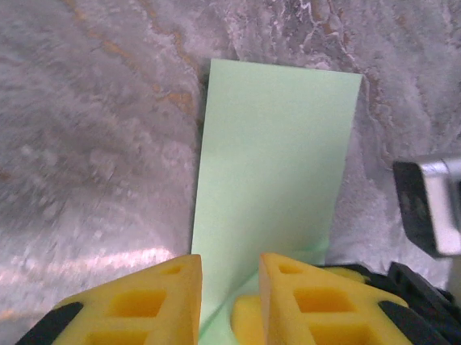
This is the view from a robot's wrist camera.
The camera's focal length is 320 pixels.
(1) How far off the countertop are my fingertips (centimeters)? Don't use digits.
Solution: Four centimetres.
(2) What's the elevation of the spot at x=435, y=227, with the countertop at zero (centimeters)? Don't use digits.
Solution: Six centimetres.
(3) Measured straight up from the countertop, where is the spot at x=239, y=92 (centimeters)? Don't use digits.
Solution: Zero centimetres.
